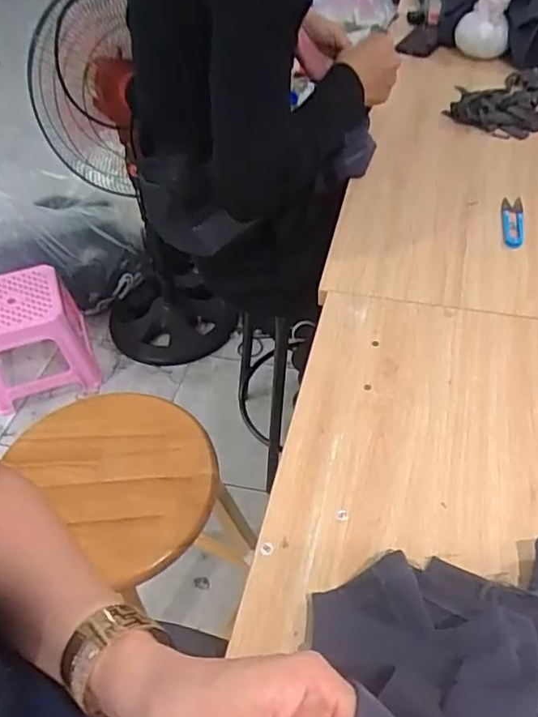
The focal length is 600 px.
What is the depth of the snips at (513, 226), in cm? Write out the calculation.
Opposite edges: (507, 199), (508, 248)
True size ≈ 7.1 cm
Size in pixels = √((508 - 507)² + (248 - 199)²) = 49 px
Depth = focal length × true size / size in pixels = 600 × 7.1 / 49 = 86.9 cm
